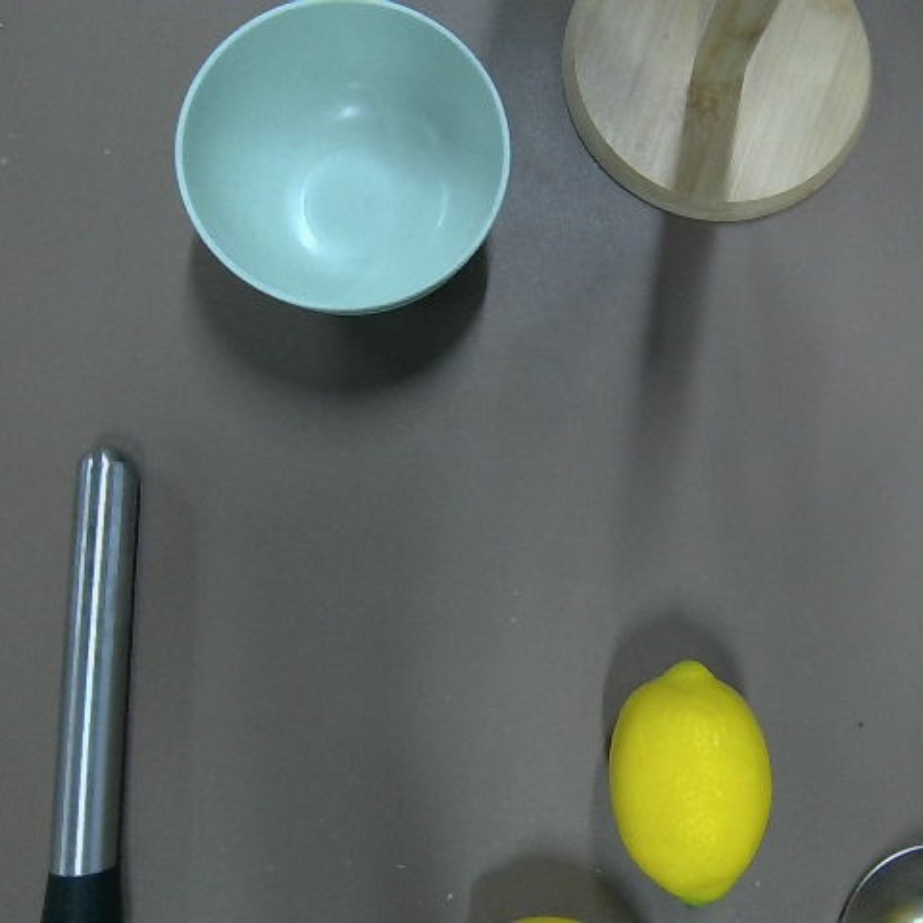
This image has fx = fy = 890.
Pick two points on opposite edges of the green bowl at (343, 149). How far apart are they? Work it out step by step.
Real size: about 13.2 cm
Edges: (175, 156), (508, 156)
Apparent size = 508 - 175 = 333 px
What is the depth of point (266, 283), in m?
0.36
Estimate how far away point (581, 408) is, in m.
0.41
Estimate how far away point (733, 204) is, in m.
0.42
